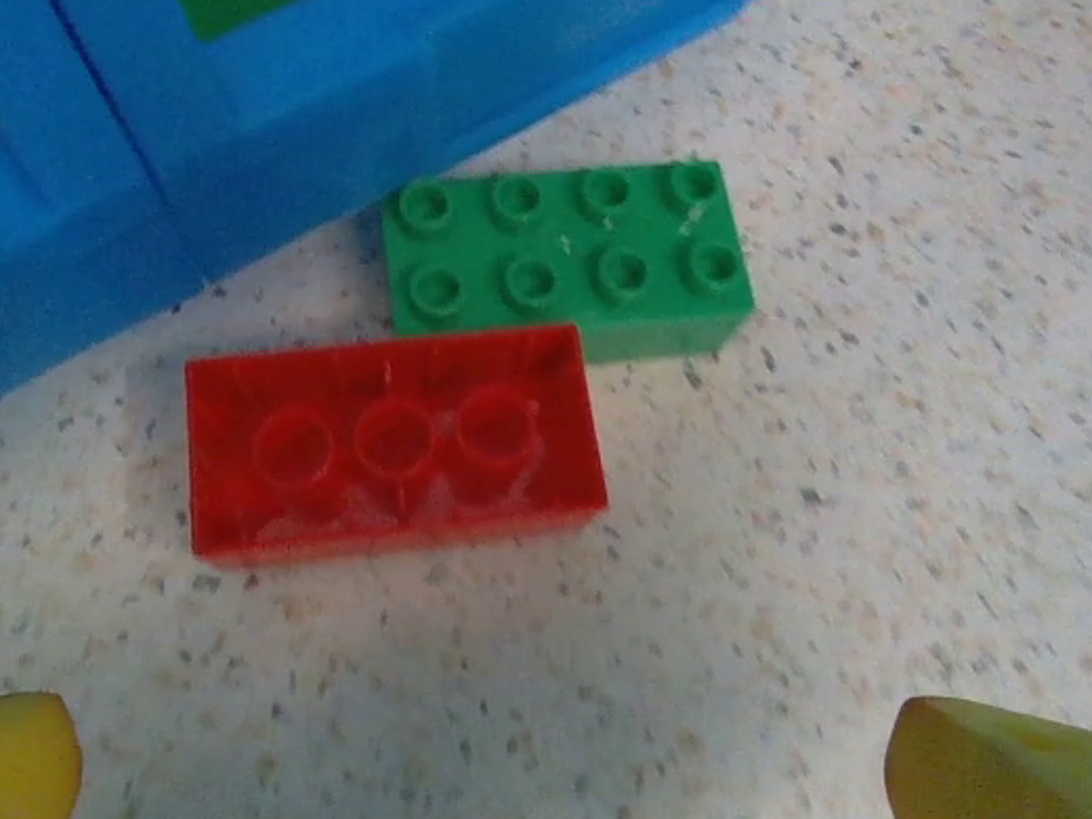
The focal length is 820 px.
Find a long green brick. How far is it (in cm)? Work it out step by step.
Pixel: (568, 261)
Edge pixels: (389, 280), (743, 253)
Size in the image = √((743 − 389)² + (280 − 253)²) = 355 px
Physical size ≈ 6.2 cm
Distance from the camera = focal length × physical size / size in the image = 820 × 6.2 / 355 = 14.3 cm
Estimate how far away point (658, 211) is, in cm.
14.7
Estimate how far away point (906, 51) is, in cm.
18.5
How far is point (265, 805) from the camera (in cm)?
13.3
